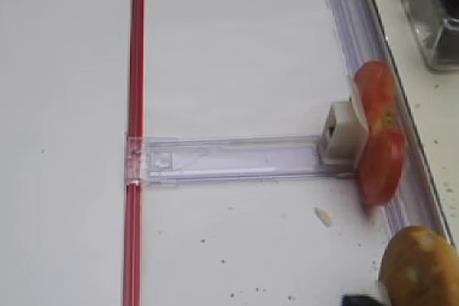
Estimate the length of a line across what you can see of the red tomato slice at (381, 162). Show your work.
Physical span ≈ 4.7 cm
Edge pixels: (373, 205), (388, 127)
Span in the image = sqrt((388 - 373)^2 + (205 - 127)^2) = 79 px
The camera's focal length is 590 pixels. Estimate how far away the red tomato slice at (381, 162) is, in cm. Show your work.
Depth = focal length * physical span / span in the image = 590 * 4.7 / 79 = 35.1 cm
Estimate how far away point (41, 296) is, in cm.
35.8
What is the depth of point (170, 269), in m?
0.36
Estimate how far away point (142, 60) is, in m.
0.46
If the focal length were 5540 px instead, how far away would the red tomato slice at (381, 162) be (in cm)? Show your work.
Depth = focal length * physical span / span in the image = 5540 * 4.7 / 79 = 329.6 cm
